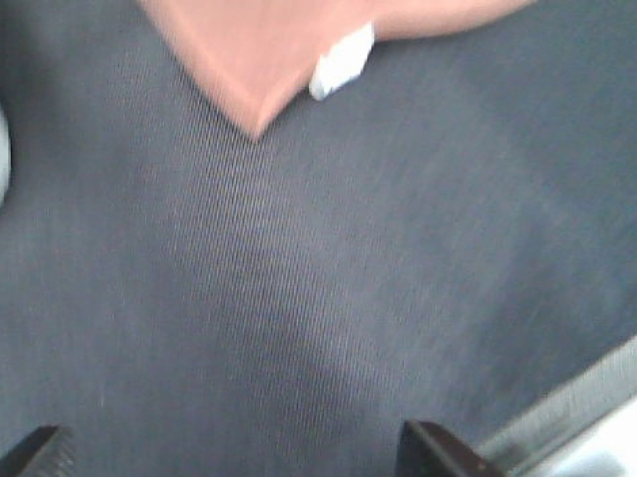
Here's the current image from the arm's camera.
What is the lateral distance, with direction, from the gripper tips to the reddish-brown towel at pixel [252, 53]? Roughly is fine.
Right: 15 millimetres
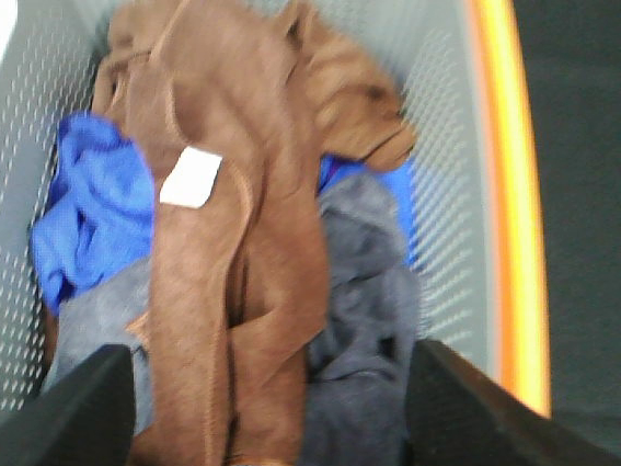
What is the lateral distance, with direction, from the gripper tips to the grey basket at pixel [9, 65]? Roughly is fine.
Left: 143 millimetres
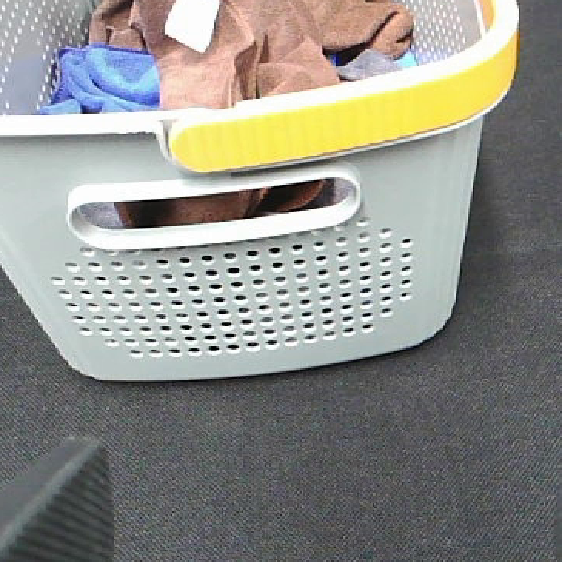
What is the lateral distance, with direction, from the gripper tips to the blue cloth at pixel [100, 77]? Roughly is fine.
Left: 141 millimetres
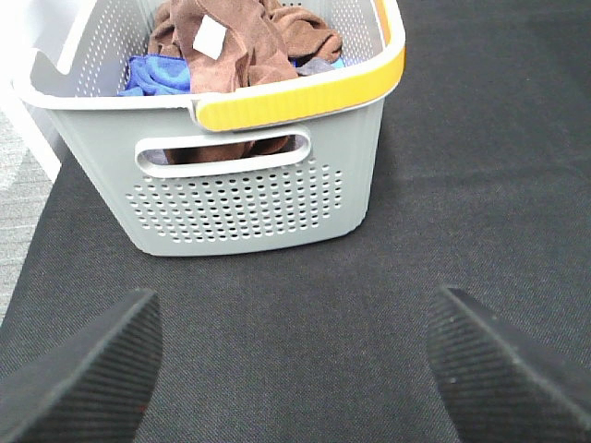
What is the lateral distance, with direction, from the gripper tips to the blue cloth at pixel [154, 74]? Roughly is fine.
Left: 142 millimetres
